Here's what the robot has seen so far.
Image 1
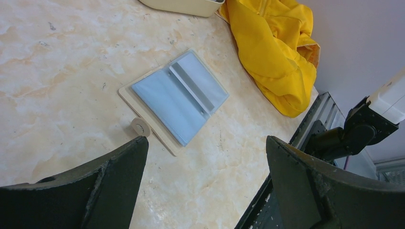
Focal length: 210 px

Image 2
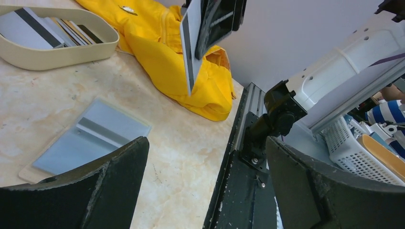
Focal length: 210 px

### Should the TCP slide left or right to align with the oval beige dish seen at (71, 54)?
left

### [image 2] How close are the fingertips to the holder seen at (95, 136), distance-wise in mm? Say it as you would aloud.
one hundred ninety-nine millimetres

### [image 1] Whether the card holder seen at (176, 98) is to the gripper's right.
no

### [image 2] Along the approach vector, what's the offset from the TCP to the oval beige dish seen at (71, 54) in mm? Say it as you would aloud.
two hundred millimetres

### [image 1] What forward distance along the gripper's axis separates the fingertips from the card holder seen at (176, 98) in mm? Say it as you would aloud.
one hundred eleven millimetres

